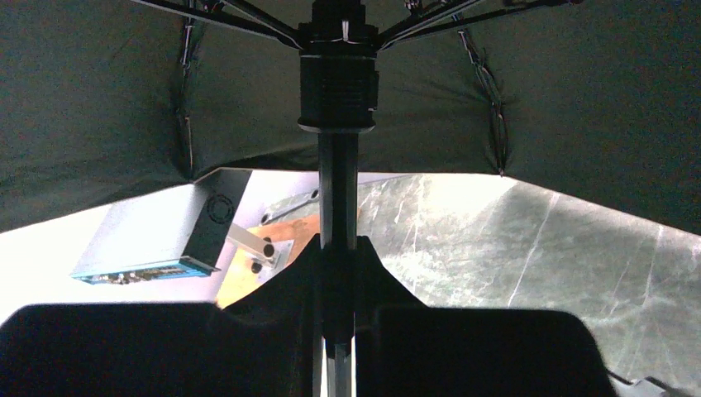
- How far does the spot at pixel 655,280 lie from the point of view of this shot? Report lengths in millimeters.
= 338
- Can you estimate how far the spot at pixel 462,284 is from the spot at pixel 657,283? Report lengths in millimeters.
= 204
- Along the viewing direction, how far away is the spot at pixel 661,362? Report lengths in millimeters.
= 306
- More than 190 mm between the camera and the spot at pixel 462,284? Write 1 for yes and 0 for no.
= 1
